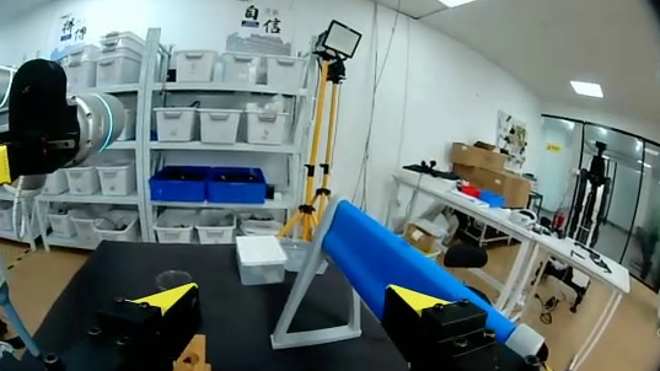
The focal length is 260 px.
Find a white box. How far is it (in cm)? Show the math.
Pixel: (219, 122)
Opposite edges: (220, 109), (220, 143)
Apparent span = 143 - 109 = 34 px
True span ≈ 22.4 cm
Depth = focal length × true span / apparent span = 260 × 22.4 / 34 = 171.3 cm
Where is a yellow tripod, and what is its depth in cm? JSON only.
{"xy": [333, 73], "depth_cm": 175.0}
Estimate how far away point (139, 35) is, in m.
1.720
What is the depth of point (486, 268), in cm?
205.9
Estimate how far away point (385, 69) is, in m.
2.386
